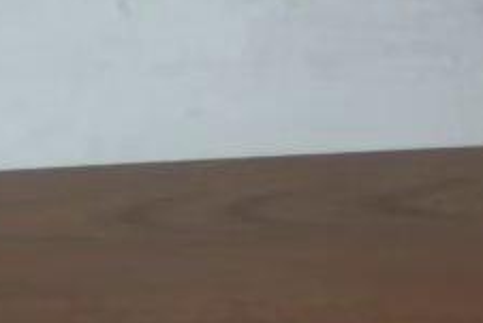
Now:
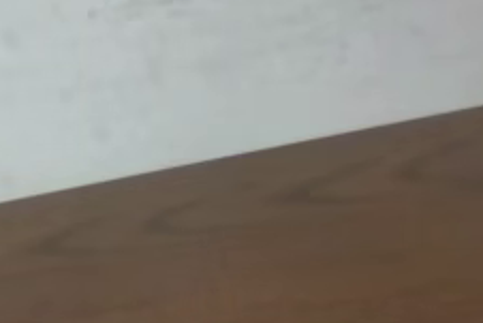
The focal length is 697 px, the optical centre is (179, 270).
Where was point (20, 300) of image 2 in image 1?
[97, 265]
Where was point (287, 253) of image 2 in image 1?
[371, 260]
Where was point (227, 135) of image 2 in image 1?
[321, 133]
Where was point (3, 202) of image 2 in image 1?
[87, 166]
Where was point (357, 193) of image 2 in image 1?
[449, 211]
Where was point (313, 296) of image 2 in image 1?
[395, 307]
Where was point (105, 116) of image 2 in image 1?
[203, 96]
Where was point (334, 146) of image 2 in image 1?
[428, 160]
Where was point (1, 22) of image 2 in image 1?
out of view
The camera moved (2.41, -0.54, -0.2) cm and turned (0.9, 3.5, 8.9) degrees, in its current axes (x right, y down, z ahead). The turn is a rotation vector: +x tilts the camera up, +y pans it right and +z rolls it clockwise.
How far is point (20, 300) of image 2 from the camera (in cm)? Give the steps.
Match in image 1: (97, 265)
Lens distortion: small
With the camera's turn undone = (97, 265) rotated by (-0.9, -3.5, -8.9) degrees = (55, 292)
Disparity in x = 55 - 20 = 35 px
Pixels from centre = 55 - 179 = -124 px
Depth = (focal length · move right - pixels from centre · move ahead) / disparity = (697 · 2.41 - (-124) · (-0.2)) / 35 = (1679.77 - 24.8) / 35 = 1654.97 / 35 = 47.3 cm
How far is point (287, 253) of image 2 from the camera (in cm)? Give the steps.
Match in image 1: (371, 260)
Lens distortion: small
With the camera's turn undone = (371, 260) rotated by (-0.9, -3.5, -8.9) degrees = (323, 245)
Disparity in x = 323 - 287 = 36 px
Pixels from centre = 323 - 179 = 144 px
Depth = (focal length · move right - pixels from centre · move ahead) / disparity = (697 · 2.41 - 144 · (-0.2)) / 36 = (1679.77 - (-28.8)) / 36 = 1708.57 / 36 = 47.5 cm
